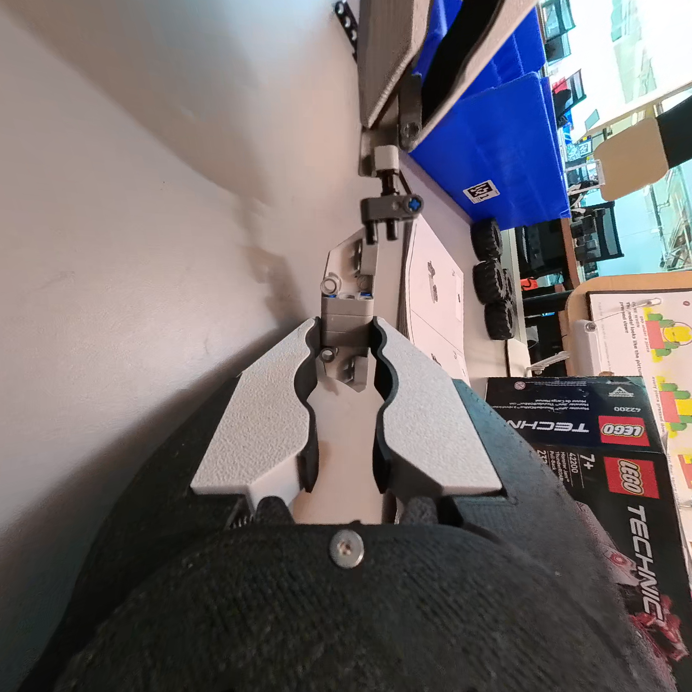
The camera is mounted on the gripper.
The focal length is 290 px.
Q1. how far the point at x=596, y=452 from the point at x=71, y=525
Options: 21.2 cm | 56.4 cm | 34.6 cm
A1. 34.6 cm

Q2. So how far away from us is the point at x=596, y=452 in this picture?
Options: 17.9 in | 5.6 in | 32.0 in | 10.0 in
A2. 10.0 in

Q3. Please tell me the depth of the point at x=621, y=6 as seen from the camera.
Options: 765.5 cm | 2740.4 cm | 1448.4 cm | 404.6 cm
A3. 404.6 cm

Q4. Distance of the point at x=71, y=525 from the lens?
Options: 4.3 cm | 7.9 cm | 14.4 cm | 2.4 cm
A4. 7.9 cm

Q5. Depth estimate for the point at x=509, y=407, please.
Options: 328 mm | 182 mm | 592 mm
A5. 328 mm

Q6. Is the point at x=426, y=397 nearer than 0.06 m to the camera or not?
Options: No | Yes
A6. No

